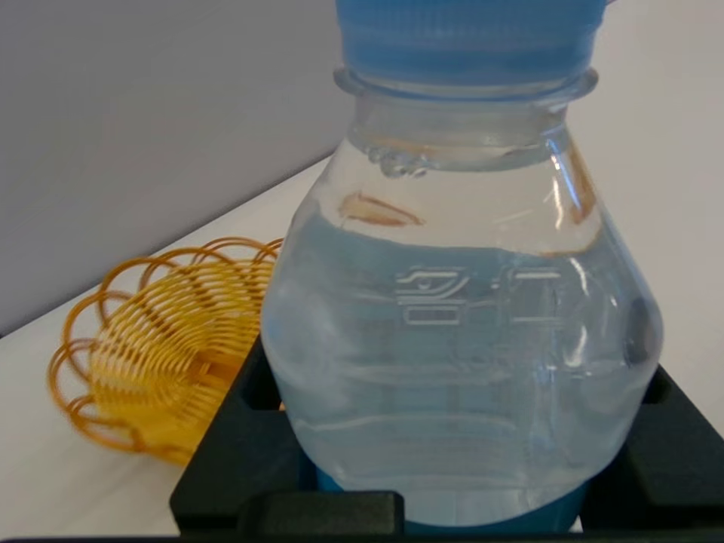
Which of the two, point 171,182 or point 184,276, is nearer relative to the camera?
point 184,276

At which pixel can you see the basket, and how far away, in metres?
[159, 348], 0.277 metres

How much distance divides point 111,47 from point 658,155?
0.39m

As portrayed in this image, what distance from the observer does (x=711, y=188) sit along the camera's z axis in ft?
1.07

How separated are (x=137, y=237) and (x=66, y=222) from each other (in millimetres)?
46

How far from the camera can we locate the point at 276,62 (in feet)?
1.17

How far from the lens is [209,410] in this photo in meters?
0.25

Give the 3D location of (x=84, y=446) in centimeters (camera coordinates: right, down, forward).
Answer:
(-14.6, 9.3, 26.5)

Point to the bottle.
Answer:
[464,338]

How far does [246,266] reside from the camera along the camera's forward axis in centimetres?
28.5

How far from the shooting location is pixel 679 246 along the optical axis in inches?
11.54

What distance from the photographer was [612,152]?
1.230ft

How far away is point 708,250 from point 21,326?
1.473 ft

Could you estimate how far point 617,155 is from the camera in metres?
0.37

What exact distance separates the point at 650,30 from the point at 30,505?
2.234ft

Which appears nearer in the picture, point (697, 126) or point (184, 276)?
point (184, 276)

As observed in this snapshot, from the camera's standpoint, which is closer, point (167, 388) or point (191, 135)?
point (167, 388)

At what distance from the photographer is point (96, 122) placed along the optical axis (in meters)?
0.31

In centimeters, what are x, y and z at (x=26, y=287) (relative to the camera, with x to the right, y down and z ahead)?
(-21.8, 1.1, 33.2)
